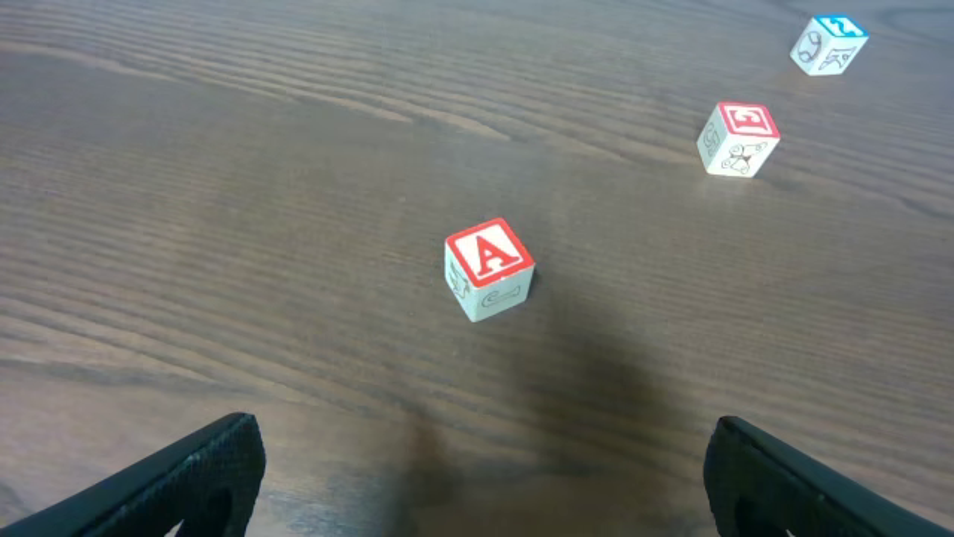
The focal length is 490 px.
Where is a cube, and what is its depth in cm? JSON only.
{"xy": [488, 261], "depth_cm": 20.6}
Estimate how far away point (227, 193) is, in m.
0.26
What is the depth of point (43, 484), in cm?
17.7
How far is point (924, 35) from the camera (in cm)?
40.3
